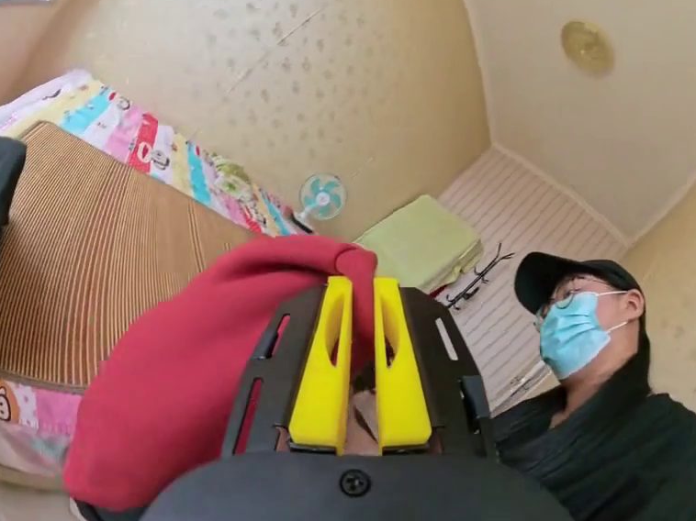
Is the small fan's width under 3 ft?
[A] No
[B] Yes
[B] Yes
For this image, determine the depth of the small fan.
[A] 3 ft
[B] 1 ft
[C] 8 ft
[D] 5 ft
[C] 8 ft
